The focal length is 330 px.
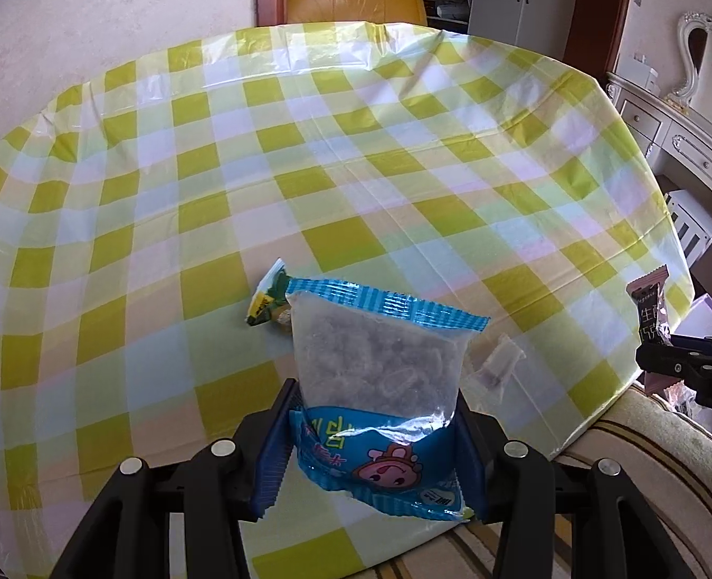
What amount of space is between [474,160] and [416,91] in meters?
0.178

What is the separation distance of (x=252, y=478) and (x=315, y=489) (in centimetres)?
10.8

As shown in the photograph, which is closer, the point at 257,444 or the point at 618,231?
the point at 257,444

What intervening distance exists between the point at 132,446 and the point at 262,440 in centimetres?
15.6

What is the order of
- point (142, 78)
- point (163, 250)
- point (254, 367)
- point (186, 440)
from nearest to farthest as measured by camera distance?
1. point (186, 440)
2. point (254, 367)
3. point (163, 250)
4. point (142, 78)

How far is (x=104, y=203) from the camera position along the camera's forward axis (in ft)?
1.010

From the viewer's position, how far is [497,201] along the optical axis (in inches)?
12.94

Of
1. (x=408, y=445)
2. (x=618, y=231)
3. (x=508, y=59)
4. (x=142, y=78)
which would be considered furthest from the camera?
(x=508, y=59)

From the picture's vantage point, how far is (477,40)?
45.7cm

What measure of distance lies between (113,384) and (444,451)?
22.7 cm

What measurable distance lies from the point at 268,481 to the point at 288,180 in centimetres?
32.1

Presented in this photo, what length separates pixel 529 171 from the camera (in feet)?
1.218

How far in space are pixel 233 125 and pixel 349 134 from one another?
16.4 cm

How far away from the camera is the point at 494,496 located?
5.9cm

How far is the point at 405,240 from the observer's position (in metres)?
0.278

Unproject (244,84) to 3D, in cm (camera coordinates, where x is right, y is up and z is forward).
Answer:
(-17.4, 31.7, 40.9)

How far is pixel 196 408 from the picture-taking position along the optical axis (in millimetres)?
178

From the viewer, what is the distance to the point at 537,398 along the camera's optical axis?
18.5cm

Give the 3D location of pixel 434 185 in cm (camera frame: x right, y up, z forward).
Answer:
(8.5, 11.6, 34.1)

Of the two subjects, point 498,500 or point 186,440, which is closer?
point 498,500

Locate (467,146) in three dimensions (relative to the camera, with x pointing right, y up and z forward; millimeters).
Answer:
(150, 197, 396)

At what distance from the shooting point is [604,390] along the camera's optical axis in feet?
0.604
